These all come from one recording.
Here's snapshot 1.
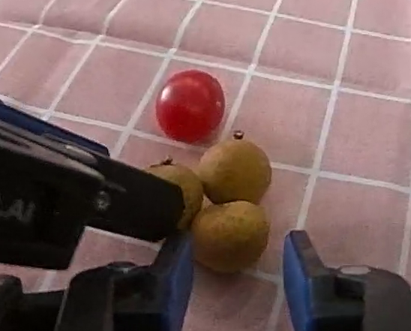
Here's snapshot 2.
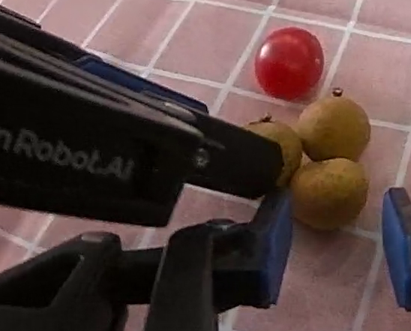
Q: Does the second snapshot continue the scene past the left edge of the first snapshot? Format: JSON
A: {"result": "yes"}
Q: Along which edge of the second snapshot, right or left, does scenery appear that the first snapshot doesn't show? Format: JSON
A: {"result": "left"}
